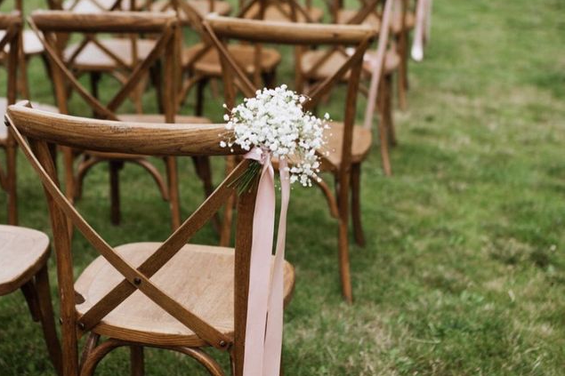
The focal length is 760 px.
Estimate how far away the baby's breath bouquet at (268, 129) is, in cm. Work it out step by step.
Endpoints: (223, 105), (320, 154)
Physical size ≈ 24.9 cm
Size in the image = √((320 - 223)² + (154 - 105)²) = 109 px
Distance from the camera = focal length · physical size / size in the image = 760 · 24.9 / 109 = 173.6 cm
